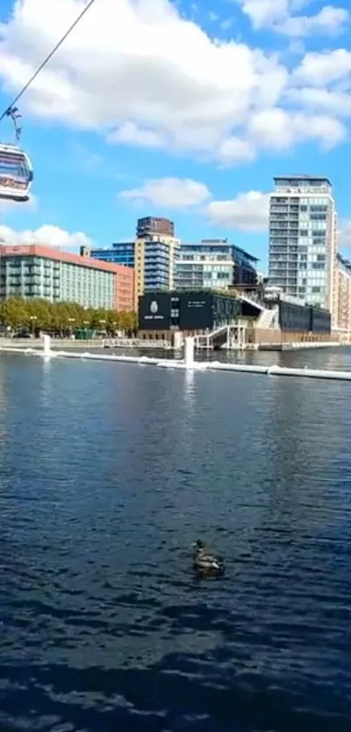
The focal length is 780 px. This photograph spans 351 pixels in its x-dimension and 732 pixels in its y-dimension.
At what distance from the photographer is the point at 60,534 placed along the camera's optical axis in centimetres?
1133

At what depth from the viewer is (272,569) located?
32.7 feet

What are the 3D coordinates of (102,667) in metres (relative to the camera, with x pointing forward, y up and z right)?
(7.21, -2.80, -0.68)

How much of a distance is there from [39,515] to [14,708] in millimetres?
5941

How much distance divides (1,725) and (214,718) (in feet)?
5.72

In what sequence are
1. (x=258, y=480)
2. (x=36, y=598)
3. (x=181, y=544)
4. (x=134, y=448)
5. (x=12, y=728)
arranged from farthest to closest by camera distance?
1. (x=134, y=448)
2. (x=258, y=480)
3. (x=181, y=544)
4. (x=36, y=598)
5. (x=12, y=728)

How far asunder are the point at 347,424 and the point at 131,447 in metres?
9.17

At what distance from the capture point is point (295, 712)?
6.55m

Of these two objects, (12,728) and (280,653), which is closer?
(12,728)

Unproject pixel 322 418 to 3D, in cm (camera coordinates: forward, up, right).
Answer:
(2759, -186, 523)

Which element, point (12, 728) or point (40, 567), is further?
point (40, 567)

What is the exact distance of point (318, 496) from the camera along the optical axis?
1415 cm

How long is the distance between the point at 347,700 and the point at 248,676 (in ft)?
2.98

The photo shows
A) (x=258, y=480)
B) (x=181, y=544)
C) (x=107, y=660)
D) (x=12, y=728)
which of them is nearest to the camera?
(x=12, y=728)

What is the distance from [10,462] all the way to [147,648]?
10.0 meters

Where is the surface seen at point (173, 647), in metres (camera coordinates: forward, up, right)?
(7.62, -2.76, -0.02)

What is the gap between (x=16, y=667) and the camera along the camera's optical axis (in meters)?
7.19

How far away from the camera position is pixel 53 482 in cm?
1500

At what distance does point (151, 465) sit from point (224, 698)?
10.3 metres

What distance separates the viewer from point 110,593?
899cm

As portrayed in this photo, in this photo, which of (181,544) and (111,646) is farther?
(181,544)

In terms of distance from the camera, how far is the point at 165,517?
1238 cm

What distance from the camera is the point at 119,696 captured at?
6750mm
